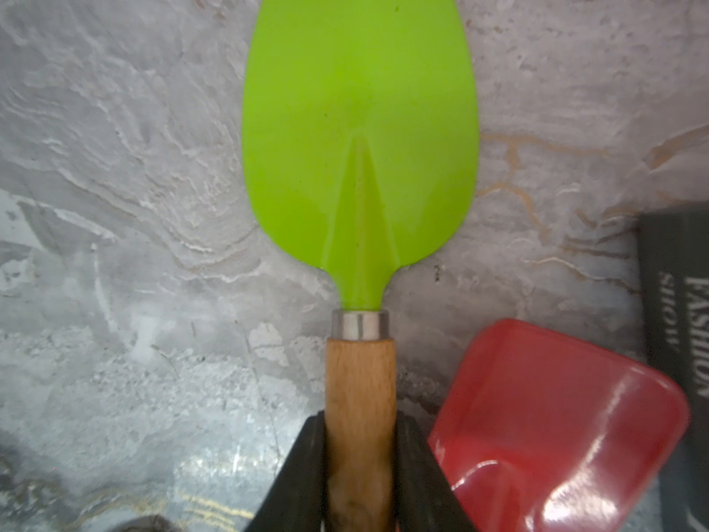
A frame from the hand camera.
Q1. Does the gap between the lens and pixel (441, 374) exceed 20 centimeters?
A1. no

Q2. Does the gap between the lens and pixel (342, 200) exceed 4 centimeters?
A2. yes

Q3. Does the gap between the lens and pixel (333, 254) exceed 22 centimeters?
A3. no

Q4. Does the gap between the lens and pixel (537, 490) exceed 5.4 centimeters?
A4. yes

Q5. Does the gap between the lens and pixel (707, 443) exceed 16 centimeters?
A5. no

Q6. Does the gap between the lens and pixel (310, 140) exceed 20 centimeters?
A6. no

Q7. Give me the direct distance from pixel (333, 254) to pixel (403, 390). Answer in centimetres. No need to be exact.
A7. 5 centimeters

